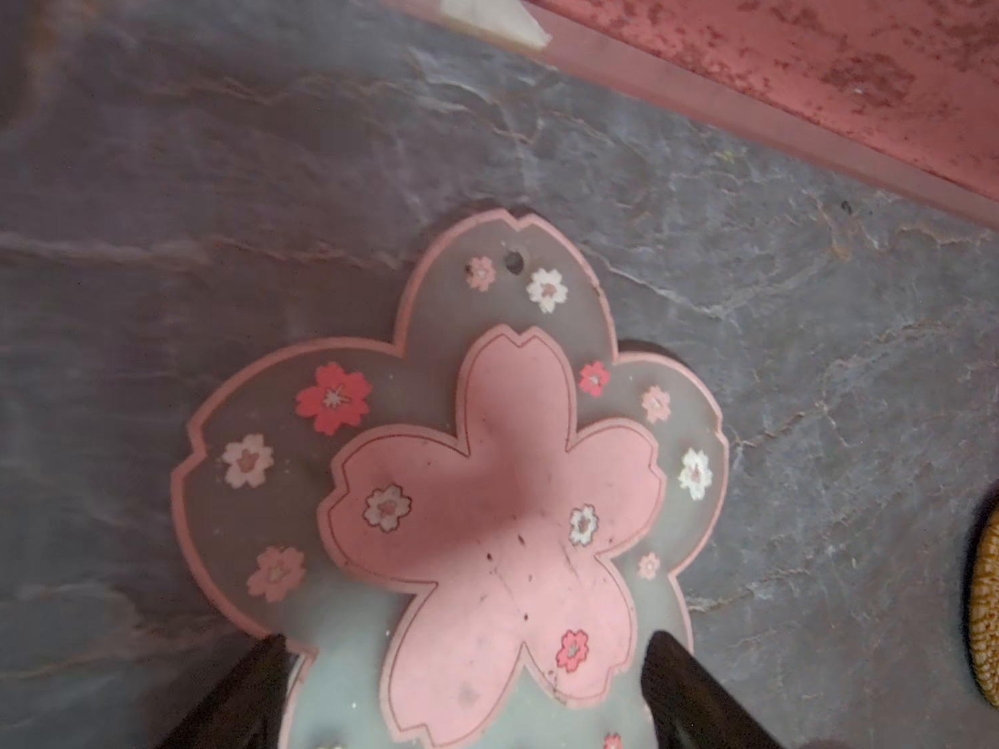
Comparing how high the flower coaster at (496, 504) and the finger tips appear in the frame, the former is higher.
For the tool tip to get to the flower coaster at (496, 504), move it 0.008 m right, 0.011 m up and 0.033 m forward.
